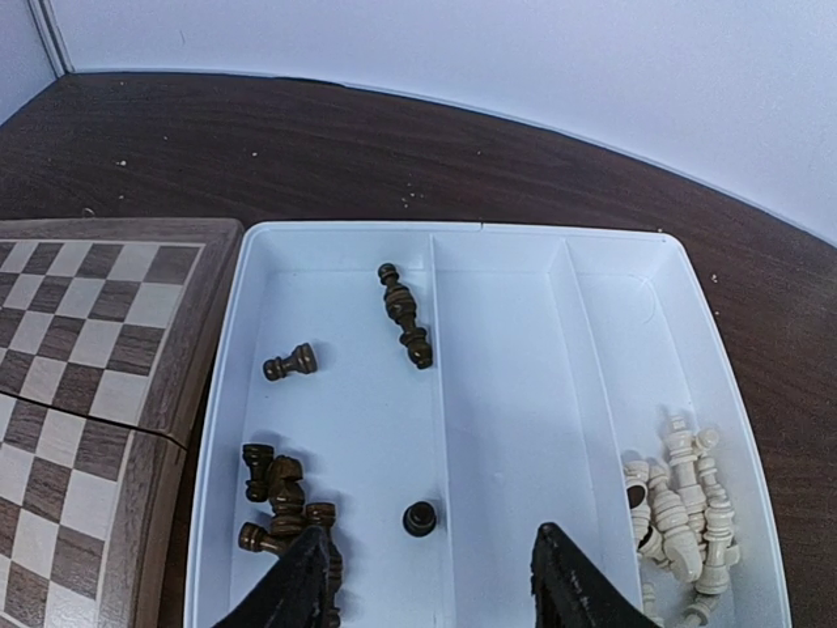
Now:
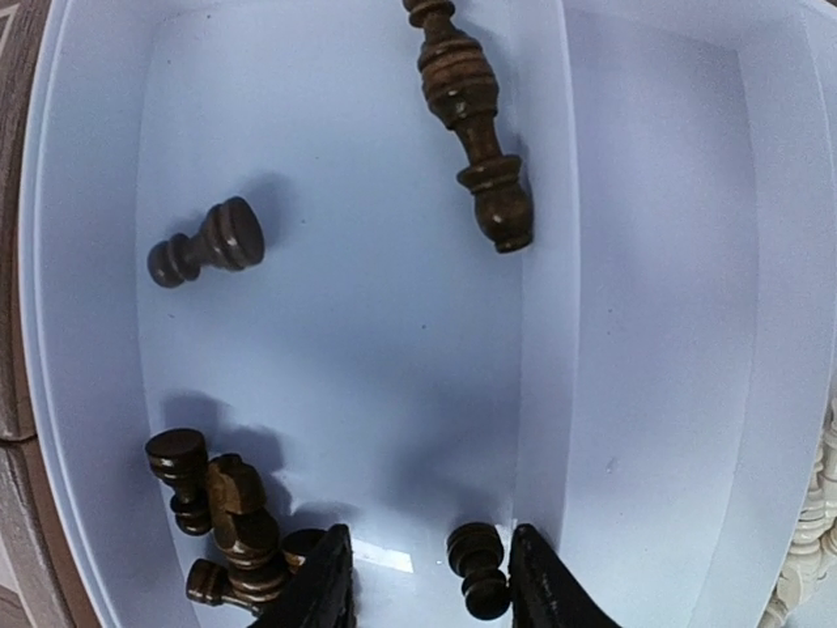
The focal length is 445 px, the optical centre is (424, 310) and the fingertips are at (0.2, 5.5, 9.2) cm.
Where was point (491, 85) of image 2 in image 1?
[411, 302]
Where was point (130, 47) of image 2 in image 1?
[261, 281]
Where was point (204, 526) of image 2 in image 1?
[262, 494]
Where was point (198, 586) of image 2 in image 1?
[247, 532]
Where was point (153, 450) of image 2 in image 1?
[247, 448]
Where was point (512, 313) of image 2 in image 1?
[427, 398]
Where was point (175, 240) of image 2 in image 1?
[278, 358]
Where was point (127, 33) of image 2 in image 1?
[261, 274]
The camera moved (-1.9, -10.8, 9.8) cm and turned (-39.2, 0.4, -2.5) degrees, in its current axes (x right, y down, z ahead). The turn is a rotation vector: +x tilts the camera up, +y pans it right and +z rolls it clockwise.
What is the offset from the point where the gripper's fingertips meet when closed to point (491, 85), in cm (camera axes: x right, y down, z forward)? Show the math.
In image 1: (411, 302)
Lens distortion: too large to triangulate
Depth by eye ≈ 8.9 cm
Right of the camera ≈ 1.5 cm
Down from the camera ≈ -4.9 cm
Offset = (right, down, depth) − fingertips = (1.5, -4.9, 8.9) − (0.2, 5.5, 9.2) = (1.3, -10.4, -0.3) cm
Between the fingers? no
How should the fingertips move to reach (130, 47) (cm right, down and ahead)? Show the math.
In image 1: (261, 281)
Lens distortion: too large to triangulate
Depth by eye ≈ 8.1 cm
Right of the camera ≈ -7.4 cm
Down from the camera ≈ -6.6 cm
Offset = (right, down, depth) − fingertips = (-7.4, -6.6, 8.1) − (0.2, 5.5, 9.2) = (-7.6, -12.1, -1.1) cm
Between the fingers? no
